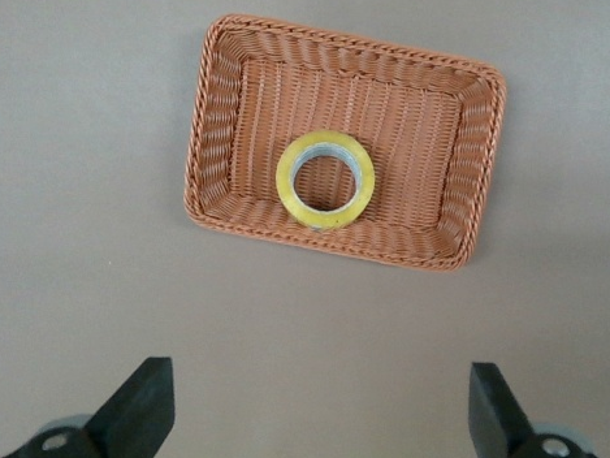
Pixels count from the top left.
Q: up or down in the cam view to aim at the basket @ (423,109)
A: I'd say up.
Q: up or down in the cam view to aim at the tape
A: I'd say up.
Q: The basket, relative to the gripper: left side or right side?
A: Right, I think.
Q: How far must the end effector move forward until its tips are level with the basket? Answer in centimetres.
A: 41.6 cm in the pointing direction.
Q: What is the projected distance from the fingertips to the tape along the approach direction? Answer in centimetres.
A: The tape: 38.0 cm.
